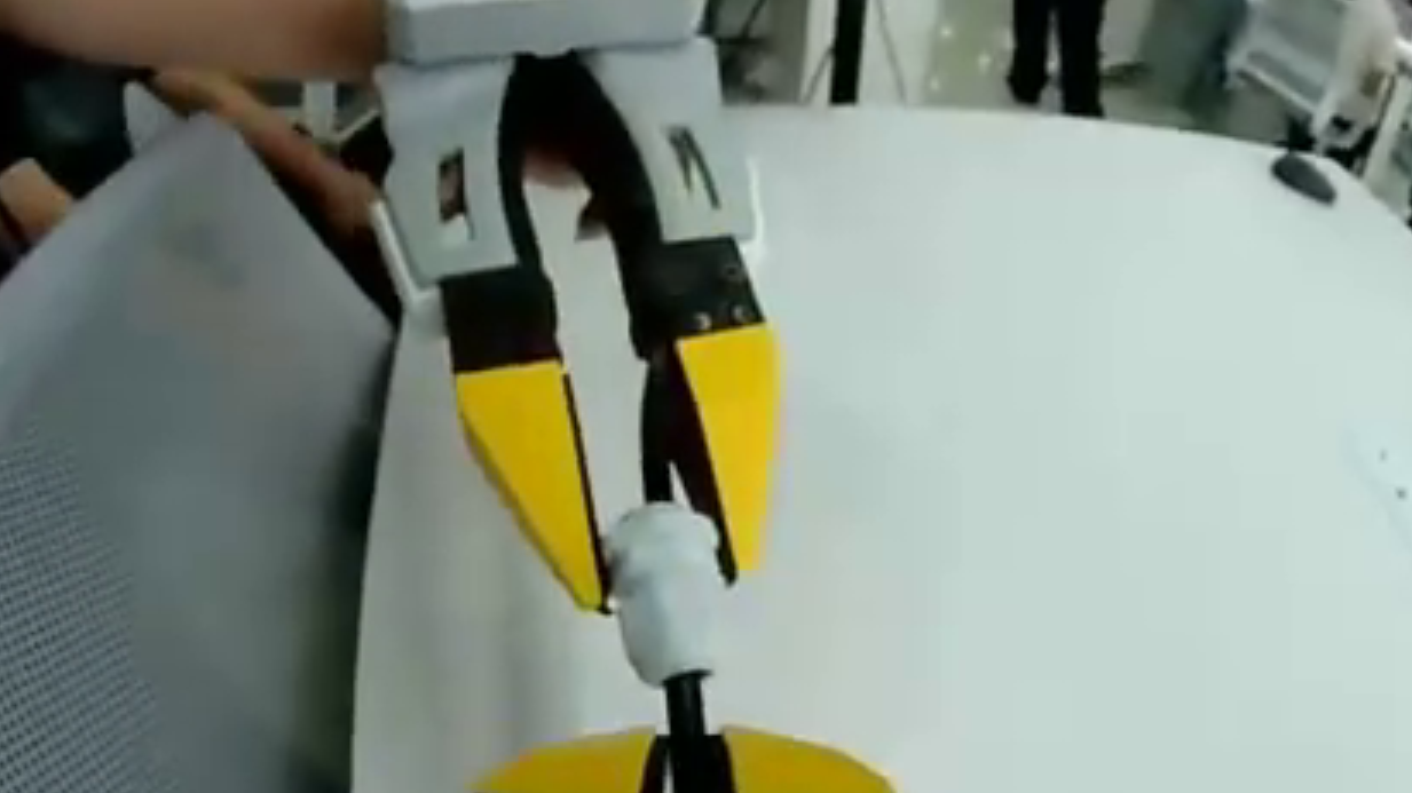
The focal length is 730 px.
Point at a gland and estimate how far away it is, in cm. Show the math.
Position in the image: (664, 568)
Endpoints: (609, 606), (724, 581)
Apparent size = sqrt((724 - 609)^2 + (606 - 581)^2) = 118 px
Real size: about 2.1 cm
Distance = focal length * real size / apparent size = 730 * 2.1 / 118 = 13.0 cm
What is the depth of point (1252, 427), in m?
0.332
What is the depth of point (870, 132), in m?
0.588
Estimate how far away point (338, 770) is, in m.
0.238
